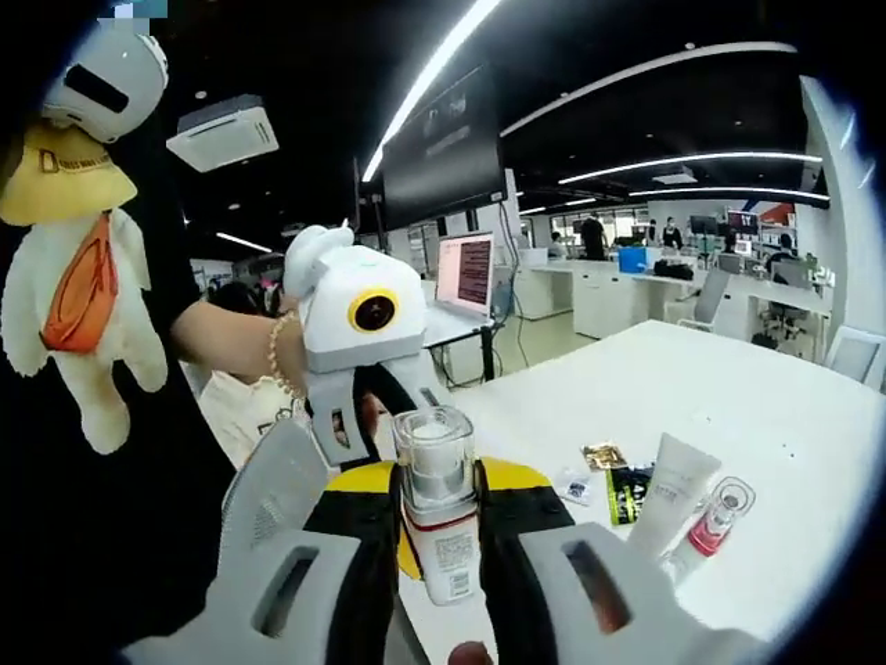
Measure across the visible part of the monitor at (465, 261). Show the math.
Physical size ≈ 22.1 cm
Endpoints: (463, 309), (467, 236)
Size in pixels = √((467 - 463)² + (309 - 236)²) = 73 px
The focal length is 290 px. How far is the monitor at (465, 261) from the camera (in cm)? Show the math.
Distance = focal length × physical size / size in pixels = 290 × 22.1 / 73 = 87.8 cm
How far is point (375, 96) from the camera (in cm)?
211.4
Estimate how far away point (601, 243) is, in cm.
381.9
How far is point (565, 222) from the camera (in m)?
4.994
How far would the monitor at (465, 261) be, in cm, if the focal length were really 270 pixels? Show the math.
Distance = focal length × physical size / size in pixels = 270 × 22.1 / 73 = 81.7 cm
